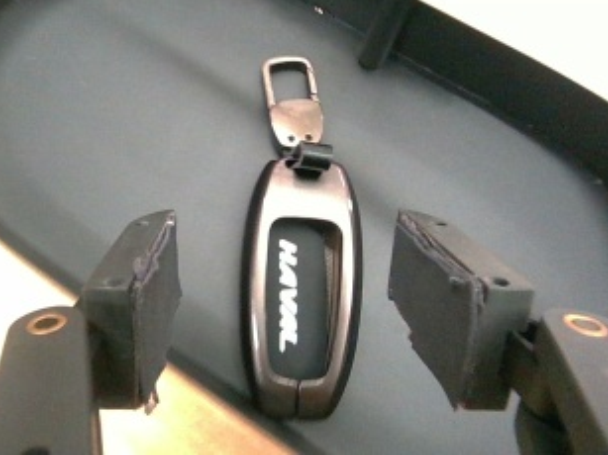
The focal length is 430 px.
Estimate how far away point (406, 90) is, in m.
0.180
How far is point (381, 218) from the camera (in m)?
0.166
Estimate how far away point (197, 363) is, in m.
0.152
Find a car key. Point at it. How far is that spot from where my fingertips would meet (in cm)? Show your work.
Where the fingertips would meet: pixel (282, 242), depth ≈ 11.2 cm
Car key: pixel (304, 222), depth ≈ 15.5 cm
Forward = object depth - fingertip depth = 15.5 - 11.2 = 4.3 cm
Right of the fingertips ≈ 1.1 cm
Down from the fingertips ≈ -0.5 cm
Total distance = √(forward² + right² + down²) = √(4.3² + 1.1² + (-0.5)²) = 4.5 cm
